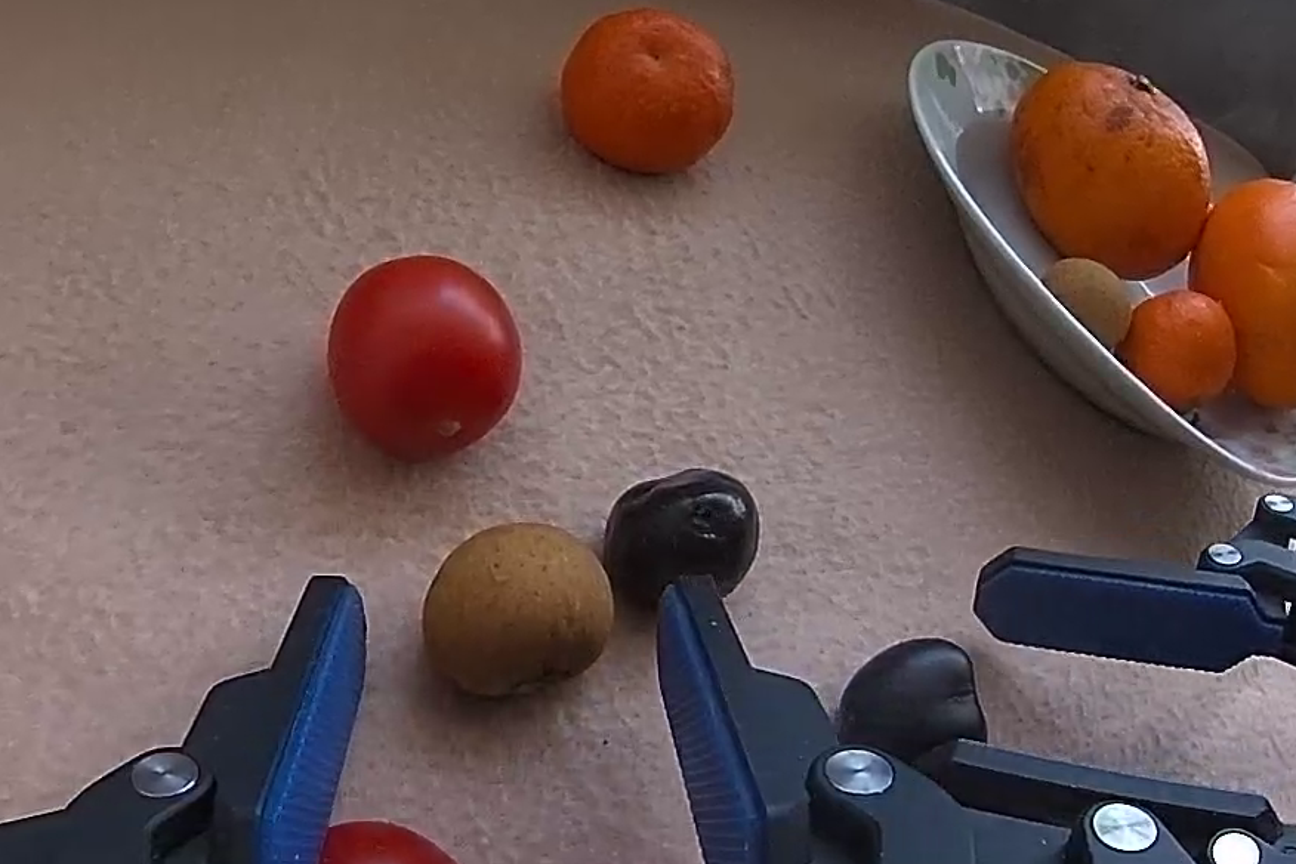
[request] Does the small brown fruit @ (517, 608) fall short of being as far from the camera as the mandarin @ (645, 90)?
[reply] yes
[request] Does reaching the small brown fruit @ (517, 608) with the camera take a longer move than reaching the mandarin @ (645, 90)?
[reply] no
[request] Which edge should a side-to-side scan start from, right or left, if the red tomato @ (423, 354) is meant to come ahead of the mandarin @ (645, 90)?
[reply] left
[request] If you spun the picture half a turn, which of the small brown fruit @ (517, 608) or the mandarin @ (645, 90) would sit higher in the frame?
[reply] the small brown fruit
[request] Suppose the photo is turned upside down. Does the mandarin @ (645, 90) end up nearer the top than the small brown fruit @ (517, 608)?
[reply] no
